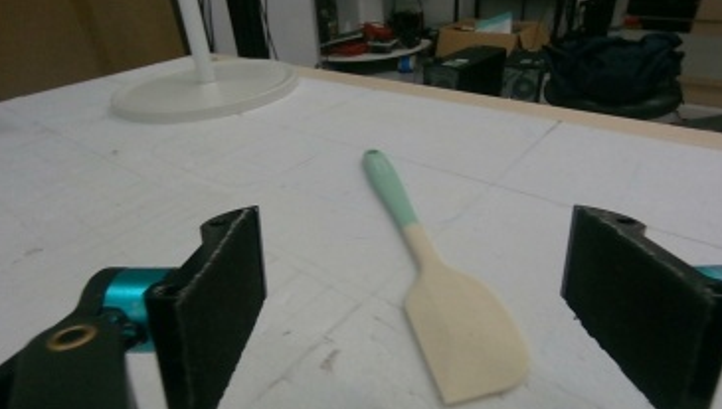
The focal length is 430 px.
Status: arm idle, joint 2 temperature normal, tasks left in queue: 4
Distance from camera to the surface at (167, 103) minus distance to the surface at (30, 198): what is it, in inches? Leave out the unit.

5.1

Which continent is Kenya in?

Kenya is in Africa.

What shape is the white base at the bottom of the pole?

A flat, round disc.

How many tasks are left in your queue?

4 tasks.

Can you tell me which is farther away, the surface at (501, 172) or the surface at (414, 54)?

surface at (414, 54)

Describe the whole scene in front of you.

I'm looking across a scuffed white table with a cream and green spatula lying on it, and my black gripper fingers are on either side. A white pole on a flat base stands toward the back left. Behind the table is a cluttered room with a cardboard box, dark equipment and a dark bag.

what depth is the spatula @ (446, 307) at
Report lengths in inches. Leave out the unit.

7.6

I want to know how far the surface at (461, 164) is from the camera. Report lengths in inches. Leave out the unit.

12.4

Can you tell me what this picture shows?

It shows a spatula with a green-tipped handle lying on a white tabletop between my two black gripper fingers.

